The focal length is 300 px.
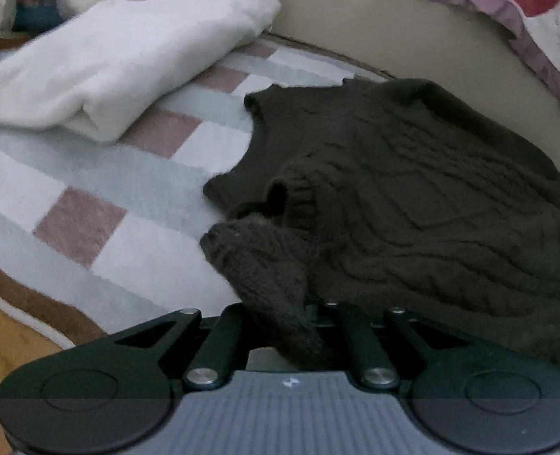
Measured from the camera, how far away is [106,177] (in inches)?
8.99

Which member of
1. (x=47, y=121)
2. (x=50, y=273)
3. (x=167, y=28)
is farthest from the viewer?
(x=167, y=28)

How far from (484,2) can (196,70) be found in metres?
0.463

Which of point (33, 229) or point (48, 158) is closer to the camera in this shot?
point (33, 229)

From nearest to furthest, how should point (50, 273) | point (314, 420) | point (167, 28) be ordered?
point (314, 420), point (50, 273), point (167, 28)

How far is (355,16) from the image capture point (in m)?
0.423

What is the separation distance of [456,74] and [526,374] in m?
0.550

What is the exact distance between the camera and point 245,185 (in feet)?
0.778

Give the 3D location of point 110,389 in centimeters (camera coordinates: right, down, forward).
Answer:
(-3.8, 3.6, 5.2)

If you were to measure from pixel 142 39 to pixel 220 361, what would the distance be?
0.331 metres

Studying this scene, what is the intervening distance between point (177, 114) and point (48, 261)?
201mm

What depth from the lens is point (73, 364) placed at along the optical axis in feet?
0.188

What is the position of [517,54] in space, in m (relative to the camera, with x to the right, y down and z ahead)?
(0.409, -0.299, 0.328)

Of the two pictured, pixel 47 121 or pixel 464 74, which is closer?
pixel 47 121

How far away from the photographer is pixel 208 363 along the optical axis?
6.7 cm

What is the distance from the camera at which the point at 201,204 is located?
0.235 meters

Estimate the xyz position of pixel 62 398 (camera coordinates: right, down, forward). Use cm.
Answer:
(-4.9, 3.8, 4.5)

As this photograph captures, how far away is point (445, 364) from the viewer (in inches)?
2.40

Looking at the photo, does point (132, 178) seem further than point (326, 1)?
No

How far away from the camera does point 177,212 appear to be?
225 mm

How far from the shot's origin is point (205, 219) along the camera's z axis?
8.95 inches

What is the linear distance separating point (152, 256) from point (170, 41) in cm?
23.1
